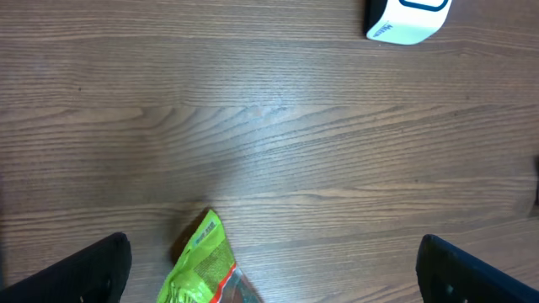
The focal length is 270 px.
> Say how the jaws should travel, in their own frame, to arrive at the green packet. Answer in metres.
left: 0.07 m, down: 0.19 m, forward: 0.14 m
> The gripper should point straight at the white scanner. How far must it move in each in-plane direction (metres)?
right: 0.17 m, up: 0.07 m
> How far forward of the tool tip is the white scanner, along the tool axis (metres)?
0.31 m
